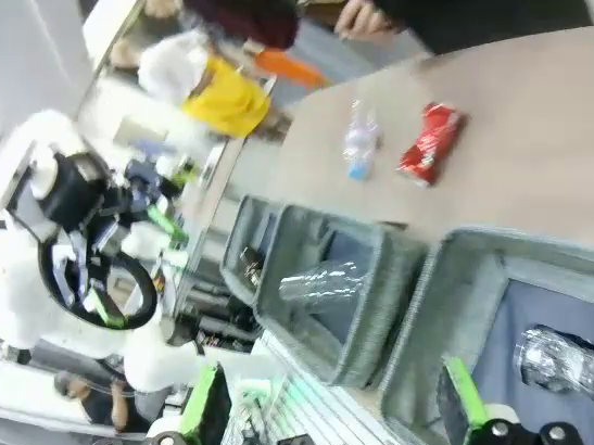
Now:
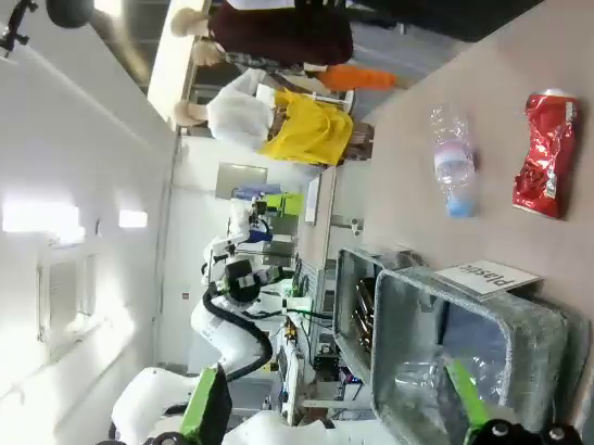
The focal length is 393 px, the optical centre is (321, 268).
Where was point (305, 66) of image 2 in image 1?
[246, 43]
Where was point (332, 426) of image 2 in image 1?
[202, 352]
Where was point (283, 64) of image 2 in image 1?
[230, 34]
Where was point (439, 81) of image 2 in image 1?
[366, 83]
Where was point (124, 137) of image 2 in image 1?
[50, 61]
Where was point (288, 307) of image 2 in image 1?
[164, 258]
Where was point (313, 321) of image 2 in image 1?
[185, 278]
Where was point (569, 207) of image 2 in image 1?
[439, 179]
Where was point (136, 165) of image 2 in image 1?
[51, 92]
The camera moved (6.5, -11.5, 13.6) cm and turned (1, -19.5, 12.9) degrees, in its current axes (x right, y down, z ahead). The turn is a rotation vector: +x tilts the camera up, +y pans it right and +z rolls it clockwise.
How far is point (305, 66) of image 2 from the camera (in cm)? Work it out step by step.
Same point in image 1: (246, 43)
Lens distortion: too large to triangulate
Estimated depth ~ 202.3 cm
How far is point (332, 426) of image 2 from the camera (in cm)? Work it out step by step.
Same point in image 1: (202, 352)
Lens distortion: too large to triangulate
Estimated depth ~ 88.5 cm
